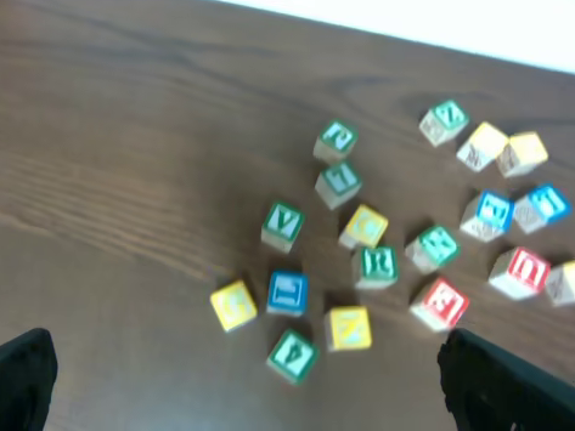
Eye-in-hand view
Query: Test item: indicate whether the cube @ column 522, row 268 is located left or right of the gripper.
(1) right
(2) left
Result: (1)
Query: Along the line the hand is pointing, how far ahead of the fingertips does the cube @ column 522, row 268 lie?
(1) 5.9 inches
(2) 8.4 inches
Result: (2)
Query: Is the green block @ column 440, row 247 on the gripper's right or left side?
(1) left
(2) right
Result: (2)
Query: How far away along the pointing direction is the green block @ column 440, row 247 from the gripper fingertips?
(1) 9.0 inches
(2) 18.0 inches
Result: (1)
